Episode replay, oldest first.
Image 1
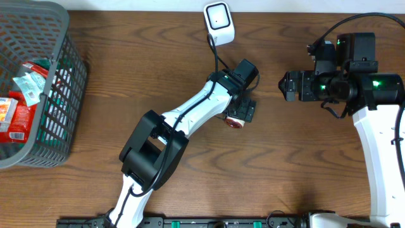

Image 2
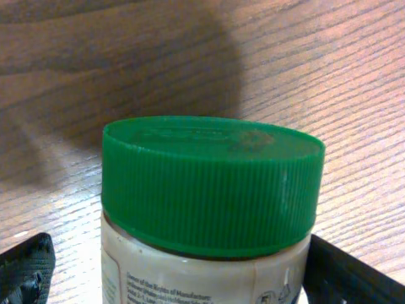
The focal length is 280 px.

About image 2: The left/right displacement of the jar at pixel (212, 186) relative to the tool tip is 0.4 inches right.
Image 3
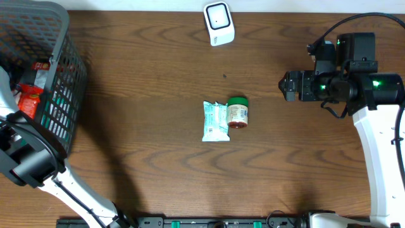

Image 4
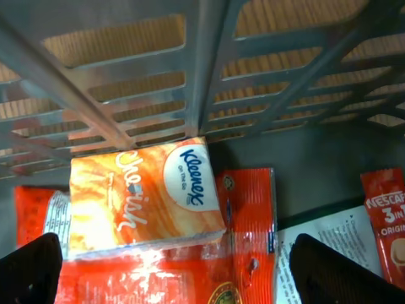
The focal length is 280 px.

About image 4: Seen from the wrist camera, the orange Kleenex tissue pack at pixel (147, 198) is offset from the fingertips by 0.5 inches left.
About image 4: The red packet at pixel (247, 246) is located 3.3 inches from the end effector's fingertips.
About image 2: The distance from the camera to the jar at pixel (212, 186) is 2.2 inches.
